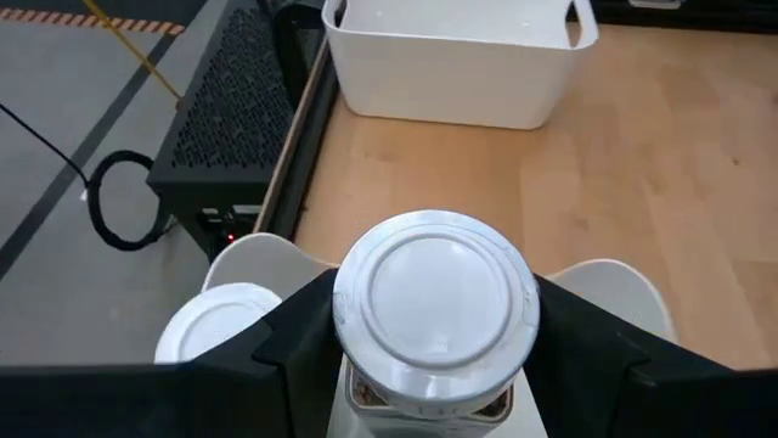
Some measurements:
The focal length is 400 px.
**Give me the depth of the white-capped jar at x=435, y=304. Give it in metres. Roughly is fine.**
I'd say 0.08 metres.

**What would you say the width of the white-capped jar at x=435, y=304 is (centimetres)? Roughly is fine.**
Something like 4 centimetres.

